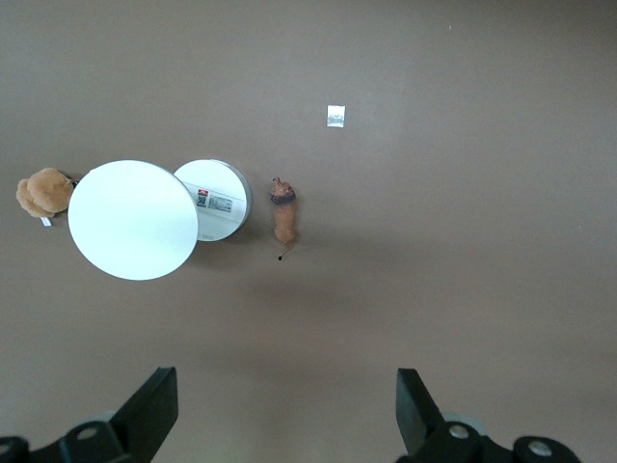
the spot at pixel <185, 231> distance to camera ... 362 millimetres
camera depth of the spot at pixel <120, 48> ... 528 millimetres
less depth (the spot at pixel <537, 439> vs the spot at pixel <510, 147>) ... the spot at pixel <537, 439>
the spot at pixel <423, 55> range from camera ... 519 millimetres
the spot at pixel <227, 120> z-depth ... 544 millimetres
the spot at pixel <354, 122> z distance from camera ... 539 millimetres
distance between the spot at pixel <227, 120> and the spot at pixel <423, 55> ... 293 millimetres
